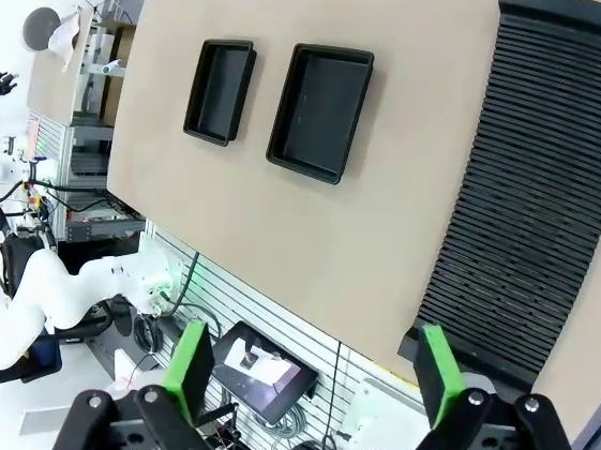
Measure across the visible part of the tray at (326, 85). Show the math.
Physical size: about 19.1 cm
Edge pixels: (301, 173), (336, 47)
Size in pixels = sqrt((336 - 301)^2 + (173 - 47)^2) = 131 px
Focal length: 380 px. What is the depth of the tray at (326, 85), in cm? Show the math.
Distance from the camera = focal length * physical size / size in pixels = 380 * 19.1 / 131 = 55.4 cm
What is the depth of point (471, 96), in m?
0.431
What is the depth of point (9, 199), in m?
2.133
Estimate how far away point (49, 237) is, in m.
1.764
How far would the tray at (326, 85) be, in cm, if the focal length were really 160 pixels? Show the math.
Distance from the camera = focal length * physical size / size in pixels = 160 * 19.1 / 131 = 23.3 cm
